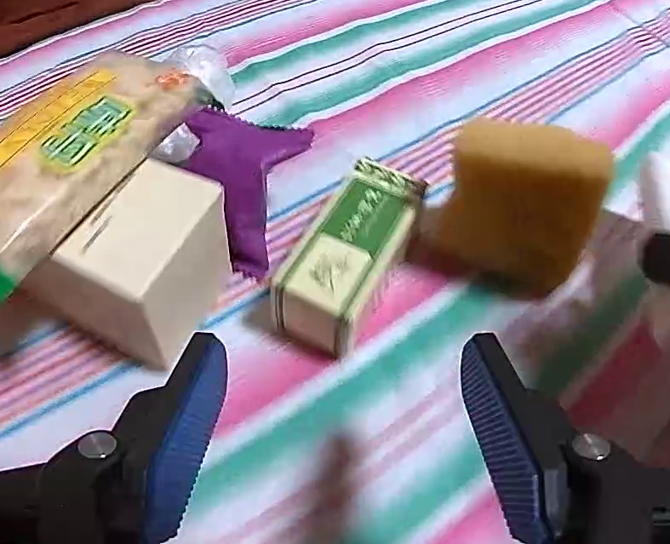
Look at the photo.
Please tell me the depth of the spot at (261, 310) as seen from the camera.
20.1 centimeters.
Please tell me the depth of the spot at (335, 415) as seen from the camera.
17.8 centimeters.
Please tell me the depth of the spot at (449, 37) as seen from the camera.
32.0 centimeters.
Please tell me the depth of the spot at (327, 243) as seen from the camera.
18.3 centimeters.
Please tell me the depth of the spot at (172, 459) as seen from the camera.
8.3 centimeters.
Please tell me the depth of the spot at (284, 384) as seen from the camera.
18.4 centimeters.
